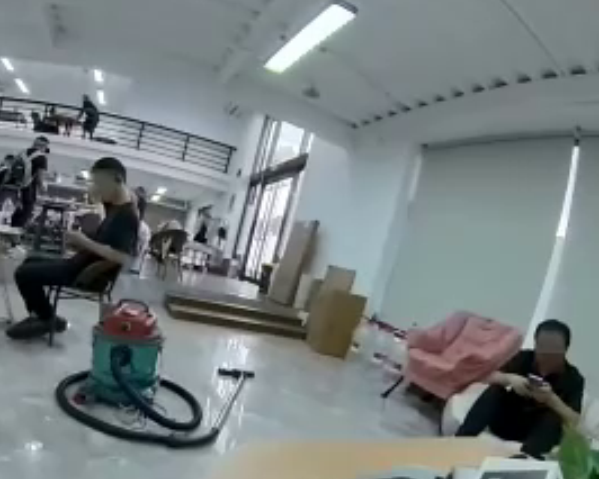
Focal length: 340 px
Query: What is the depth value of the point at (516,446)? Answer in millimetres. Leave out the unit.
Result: 1479
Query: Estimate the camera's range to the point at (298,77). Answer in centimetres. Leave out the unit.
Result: 396.9
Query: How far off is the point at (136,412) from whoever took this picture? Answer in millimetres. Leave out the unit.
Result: 1201
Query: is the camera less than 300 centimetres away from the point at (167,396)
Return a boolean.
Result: true
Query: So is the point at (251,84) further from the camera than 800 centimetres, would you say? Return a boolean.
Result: false
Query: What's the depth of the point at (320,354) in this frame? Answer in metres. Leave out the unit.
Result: 3.543
